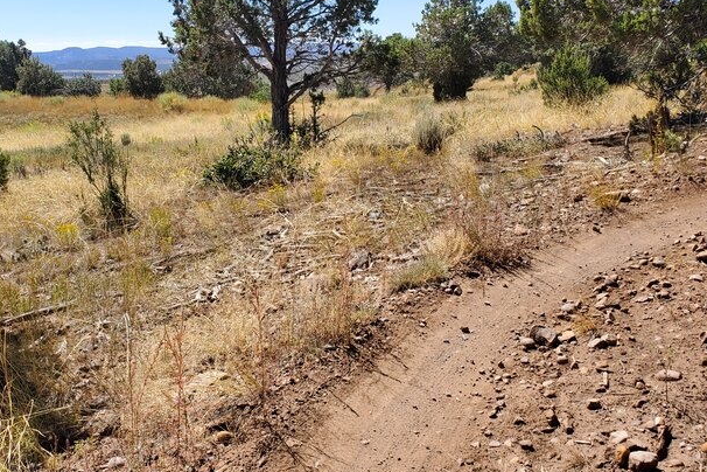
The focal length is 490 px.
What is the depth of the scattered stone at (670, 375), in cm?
261.3
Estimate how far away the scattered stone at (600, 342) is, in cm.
304.7
